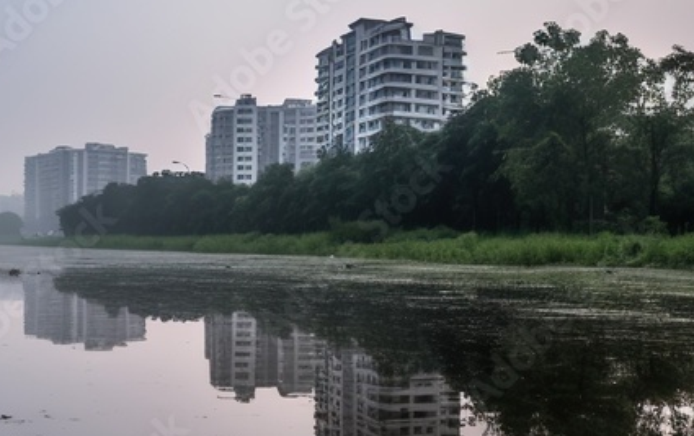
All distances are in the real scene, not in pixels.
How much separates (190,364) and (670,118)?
32415mm

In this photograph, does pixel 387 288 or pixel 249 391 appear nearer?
pixel 249 391

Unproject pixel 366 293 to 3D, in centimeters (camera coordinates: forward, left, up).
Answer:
(1792, -32, -147)

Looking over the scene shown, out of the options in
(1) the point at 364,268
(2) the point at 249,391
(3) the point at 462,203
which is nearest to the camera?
(2) the point at 249,391

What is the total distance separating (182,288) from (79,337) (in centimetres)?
950

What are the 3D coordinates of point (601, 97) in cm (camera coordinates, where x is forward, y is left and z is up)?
(3814, -955, 459)

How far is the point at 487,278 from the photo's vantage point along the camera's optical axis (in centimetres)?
2442

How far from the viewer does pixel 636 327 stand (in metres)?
11.3

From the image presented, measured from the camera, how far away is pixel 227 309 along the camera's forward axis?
13.6m

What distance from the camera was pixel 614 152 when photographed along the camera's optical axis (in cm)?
3864

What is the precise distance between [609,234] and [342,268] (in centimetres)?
915

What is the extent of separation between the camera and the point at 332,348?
29.3 feet

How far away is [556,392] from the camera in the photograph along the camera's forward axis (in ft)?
21.9

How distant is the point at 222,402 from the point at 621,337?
5.48 metres

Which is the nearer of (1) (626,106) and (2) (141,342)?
(2) (141,342)

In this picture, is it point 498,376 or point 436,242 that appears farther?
point 436,242

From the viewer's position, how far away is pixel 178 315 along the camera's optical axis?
12.6m

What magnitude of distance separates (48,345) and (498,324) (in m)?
5.56

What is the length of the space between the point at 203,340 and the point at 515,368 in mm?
3463

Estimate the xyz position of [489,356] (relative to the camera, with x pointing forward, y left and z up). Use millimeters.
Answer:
(8530, -1232, -1261)

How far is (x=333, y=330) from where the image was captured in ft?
34.9

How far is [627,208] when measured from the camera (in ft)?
130

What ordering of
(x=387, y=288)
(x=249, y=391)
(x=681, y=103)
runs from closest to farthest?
(x=249, y=391)
(x=387, y=288)
(x=681, y=103)
